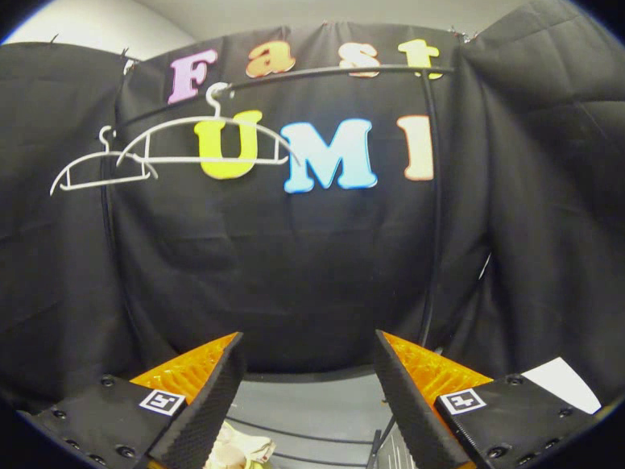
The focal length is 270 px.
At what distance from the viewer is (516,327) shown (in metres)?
0.691

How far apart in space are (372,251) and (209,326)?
3.001 feet

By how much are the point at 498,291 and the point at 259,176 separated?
1143 mm

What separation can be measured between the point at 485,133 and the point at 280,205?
965 mm

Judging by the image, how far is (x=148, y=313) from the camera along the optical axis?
1161mm

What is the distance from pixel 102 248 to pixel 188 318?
636mm

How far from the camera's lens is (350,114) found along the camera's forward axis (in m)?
0.938

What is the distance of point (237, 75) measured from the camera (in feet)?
3.031

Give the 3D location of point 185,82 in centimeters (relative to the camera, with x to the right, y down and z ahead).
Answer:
(-61.2, -82.8, 92.8)

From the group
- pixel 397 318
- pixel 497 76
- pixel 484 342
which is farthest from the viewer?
pixel 397 318

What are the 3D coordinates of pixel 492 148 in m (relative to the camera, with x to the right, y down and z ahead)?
(0.759, -0.404, 0.835)

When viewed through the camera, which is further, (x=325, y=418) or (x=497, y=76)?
(x=325, y=418)

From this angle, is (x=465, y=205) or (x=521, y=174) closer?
(x=521, y=174)

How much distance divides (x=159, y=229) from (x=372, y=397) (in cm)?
146.6

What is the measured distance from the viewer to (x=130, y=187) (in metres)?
1.016

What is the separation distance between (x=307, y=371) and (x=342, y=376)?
8.63 inches

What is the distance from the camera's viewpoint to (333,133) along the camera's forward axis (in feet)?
3.135

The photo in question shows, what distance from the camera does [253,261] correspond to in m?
1.086

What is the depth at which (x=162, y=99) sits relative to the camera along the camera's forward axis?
0.945 m

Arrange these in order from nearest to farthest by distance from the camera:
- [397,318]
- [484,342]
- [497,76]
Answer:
[497,76] → [484,342] → [397,318]

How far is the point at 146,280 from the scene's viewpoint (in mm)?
1112

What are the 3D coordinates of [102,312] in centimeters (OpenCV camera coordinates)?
(-113.3, 48.6, 98.9)

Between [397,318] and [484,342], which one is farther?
[397,318]
